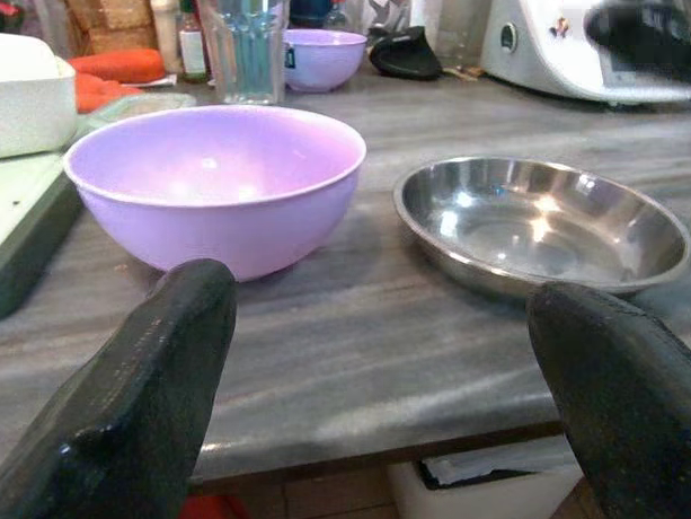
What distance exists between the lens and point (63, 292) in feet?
0.755

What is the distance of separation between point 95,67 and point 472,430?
0.612m

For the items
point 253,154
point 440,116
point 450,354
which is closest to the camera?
point 450,354

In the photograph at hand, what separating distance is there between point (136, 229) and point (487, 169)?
0.220m

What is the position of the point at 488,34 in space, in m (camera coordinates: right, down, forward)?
(0.217, -0.341, 0.691)

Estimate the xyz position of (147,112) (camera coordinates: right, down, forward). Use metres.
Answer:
(-0.151, -0.112, 0.351)

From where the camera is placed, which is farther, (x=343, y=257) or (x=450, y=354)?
(x=343, y=257)

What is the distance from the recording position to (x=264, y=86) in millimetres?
436

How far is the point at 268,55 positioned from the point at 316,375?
0.338 meters

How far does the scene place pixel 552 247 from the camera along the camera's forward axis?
271 mm

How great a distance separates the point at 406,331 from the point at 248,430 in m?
0.083

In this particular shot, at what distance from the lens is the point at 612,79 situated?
549mm

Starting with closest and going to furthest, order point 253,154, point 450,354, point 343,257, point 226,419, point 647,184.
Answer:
point 226,419
point 450,354
point 343,257
point 253,154
point 647,184

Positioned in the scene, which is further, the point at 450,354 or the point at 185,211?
the point at 450,354

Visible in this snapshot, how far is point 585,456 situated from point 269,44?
425mm

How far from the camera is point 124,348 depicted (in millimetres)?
66

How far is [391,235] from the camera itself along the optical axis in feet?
0.923

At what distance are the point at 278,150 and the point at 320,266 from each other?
8.7cm

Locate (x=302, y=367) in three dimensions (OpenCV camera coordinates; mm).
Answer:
(-18, 45, 191)

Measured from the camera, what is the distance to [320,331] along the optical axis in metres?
0.210

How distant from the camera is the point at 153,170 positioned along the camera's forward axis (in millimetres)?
264

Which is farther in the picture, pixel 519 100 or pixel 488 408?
pixel 519 100

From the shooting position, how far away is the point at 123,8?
58.8cm
